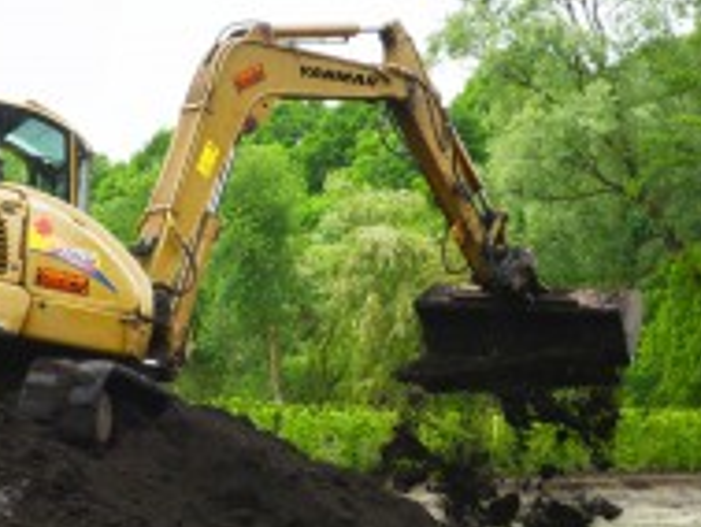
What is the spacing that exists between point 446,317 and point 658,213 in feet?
99.2

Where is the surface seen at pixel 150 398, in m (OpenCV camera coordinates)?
(-1.43, 0.96, 12.34)

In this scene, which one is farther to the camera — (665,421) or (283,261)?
(283,261)

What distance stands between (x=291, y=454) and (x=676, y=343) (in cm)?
2931

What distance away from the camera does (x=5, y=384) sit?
40.7ft

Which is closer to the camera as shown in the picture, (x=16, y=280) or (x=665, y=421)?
(x=16, y=280)

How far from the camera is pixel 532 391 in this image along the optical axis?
1450 centimetres

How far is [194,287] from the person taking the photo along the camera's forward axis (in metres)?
13.5

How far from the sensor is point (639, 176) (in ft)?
142

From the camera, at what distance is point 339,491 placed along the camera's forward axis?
13005mm

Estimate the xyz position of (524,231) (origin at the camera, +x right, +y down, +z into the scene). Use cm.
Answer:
(435, -77, 4494)

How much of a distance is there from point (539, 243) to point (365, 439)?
16046 mm

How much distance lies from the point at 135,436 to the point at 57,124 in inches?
102

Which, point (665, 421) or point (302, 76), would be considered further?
point (665, 421)

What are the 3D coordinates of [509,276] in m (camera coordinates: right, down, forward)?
(1.29, 0.11, 14.55)

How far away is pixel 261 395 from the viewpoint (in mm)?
46788

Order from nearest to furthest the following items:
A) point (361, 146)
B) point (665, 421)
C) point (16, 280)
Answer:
point (16, 280), point (665, 421), point (361, 146)

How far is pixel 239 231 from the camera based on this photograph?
1789 inches

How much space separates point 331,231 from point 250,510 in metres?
34.8

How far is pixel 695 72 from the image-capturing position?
4123cm

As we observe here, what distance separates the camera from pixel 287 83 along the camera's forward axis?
14.1 meters

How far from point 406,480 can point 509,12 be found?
35480 mm

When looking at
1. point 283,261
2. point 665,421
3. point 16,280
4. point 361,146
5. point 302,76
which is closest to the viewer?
point 16,280
